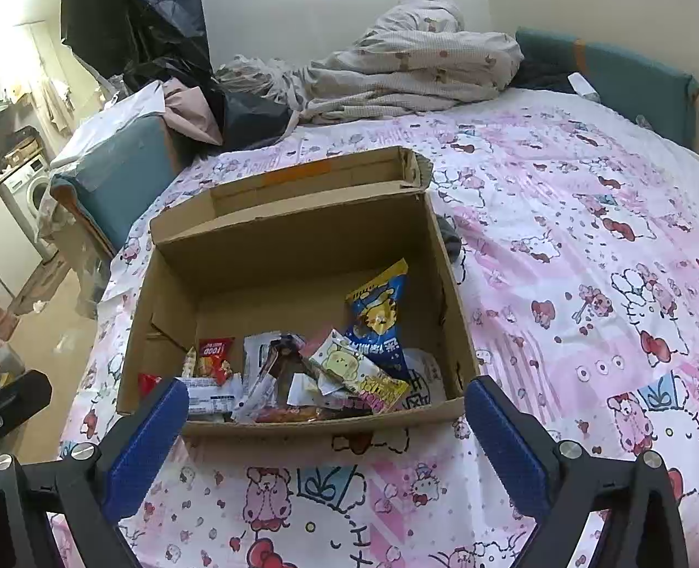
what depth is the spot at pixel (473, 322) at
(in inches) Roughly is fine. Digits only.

13

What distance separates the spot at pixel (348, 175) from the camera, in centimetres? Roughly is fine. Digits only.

45

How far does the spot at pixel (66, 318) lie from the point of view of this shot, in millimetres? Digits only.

1290

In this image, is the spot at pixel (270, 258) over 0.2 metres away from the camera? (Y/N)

Y

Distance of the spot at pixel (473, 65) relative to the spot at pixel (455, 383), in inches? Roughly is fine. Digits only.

38

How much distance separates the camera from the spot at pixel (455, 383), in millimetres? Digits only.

260

